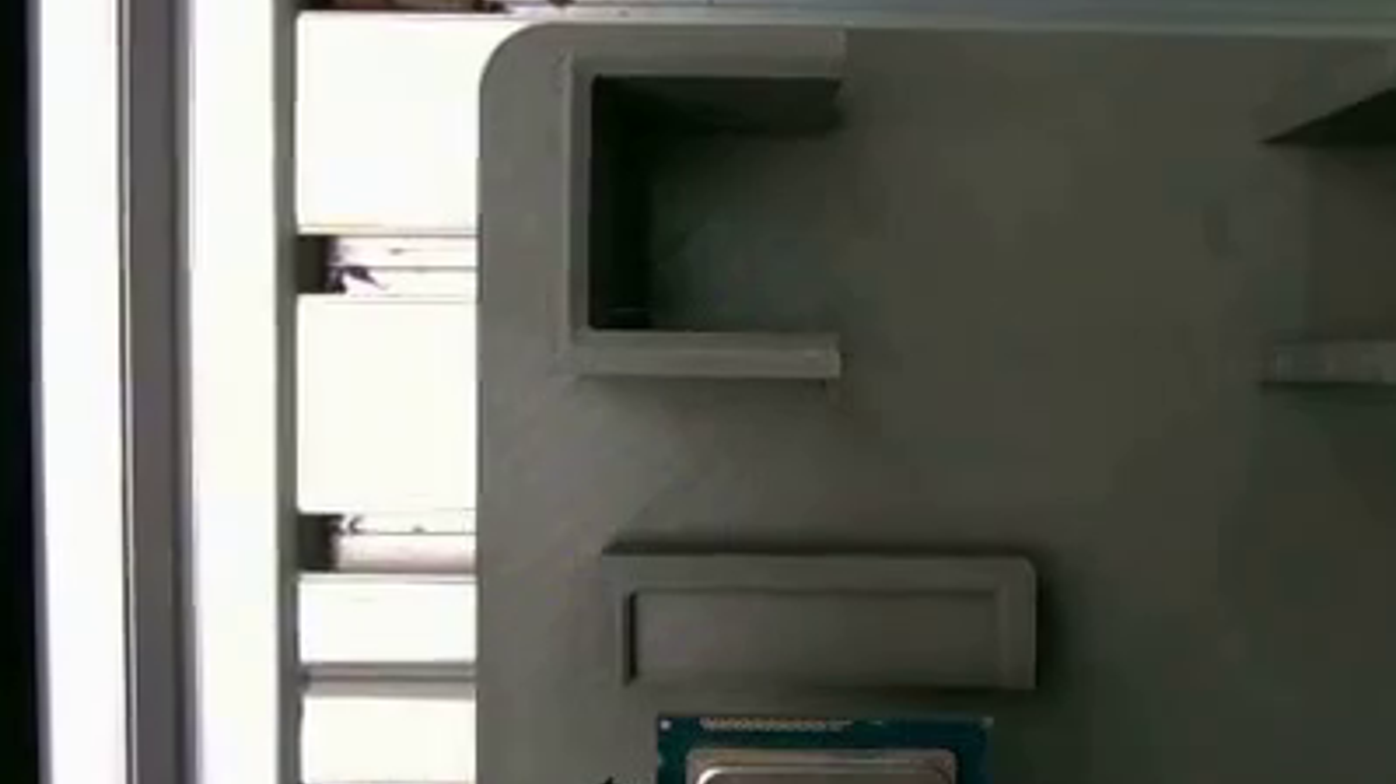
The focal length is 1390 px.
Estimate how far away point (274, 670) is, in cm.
20.0
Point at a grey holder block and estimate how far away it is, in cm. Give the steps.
Location: (704, 617)
Edge pixels: (614, 621), (1033, 621)
Span in the image = 1033 − 614 = 419 px
Physical span ≈ 5.5 cm
Distance = focal length × physical span / span in the image = 1390 × 5.5 / 419 = 18.2 cm
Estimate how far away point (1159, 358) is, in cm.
19.2
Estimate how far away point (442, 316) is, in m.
0.198
